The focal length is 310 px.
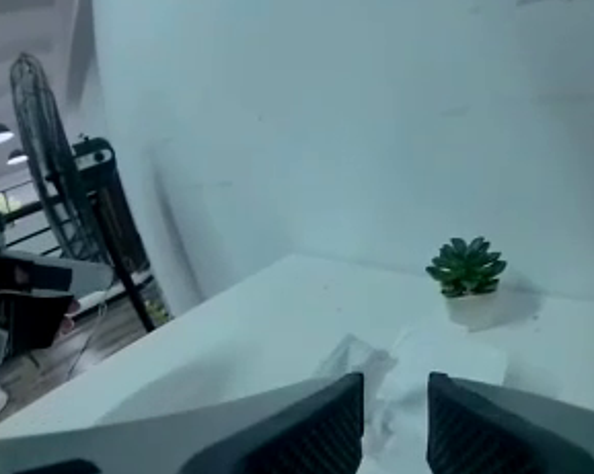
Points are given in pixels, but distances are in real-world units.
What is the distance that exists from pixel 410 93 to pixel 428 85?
2.5 cm

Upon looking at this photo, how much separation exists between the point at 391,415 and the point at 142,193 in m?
1.514

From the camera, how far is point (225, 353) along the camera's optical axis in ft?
1.153

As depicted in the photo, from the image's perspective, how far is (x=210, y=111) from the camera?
2.208 feet

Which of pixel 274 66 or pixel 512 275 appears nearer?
pixel 512 275

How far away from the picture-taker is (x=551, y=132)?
0.666 ft

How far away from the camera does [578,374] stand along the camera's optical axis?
0.161 metres

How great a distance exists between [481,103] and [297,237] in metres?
0.392

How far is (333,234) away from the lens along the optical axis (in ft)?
1.615

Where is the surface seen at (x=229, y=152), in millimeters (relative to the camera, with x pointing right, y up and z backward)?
(-146, 174, -664)

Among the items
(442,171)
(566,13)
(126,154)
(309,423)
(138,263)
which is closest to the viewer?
(309,423)

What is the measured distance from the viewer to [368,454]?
0.522 feet

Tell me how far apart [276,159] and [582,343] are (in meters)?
0.506

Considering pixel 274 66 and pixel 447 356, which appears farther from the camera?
pixel 274 66

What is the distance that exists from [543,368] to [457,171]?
0.699 feet

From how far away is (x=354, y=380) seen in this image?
0.105m

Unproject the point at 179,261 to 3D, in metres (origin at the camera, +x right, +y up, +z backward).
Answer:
(-0.479, -0.100, -1.312)

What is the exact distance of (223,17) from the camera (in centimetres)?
53.3

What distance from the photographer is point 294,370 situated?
0.957ft

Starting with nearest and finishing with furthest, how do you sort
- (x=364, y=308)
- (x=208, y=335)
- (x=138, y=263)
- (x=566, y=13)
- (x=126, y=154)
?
(x=566, y=13)
(x=364, y=308)
(x=208, y=335)
(x=126, y=154)
(x=138, y=263)

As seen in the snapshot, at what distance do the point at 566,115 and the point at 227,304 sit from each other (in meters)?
0.476

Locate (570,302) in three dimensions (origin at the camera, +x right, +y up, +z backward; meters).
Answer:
(0.265, -0.072, -0.227)

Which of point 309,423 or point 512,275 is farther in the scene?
point 512,275
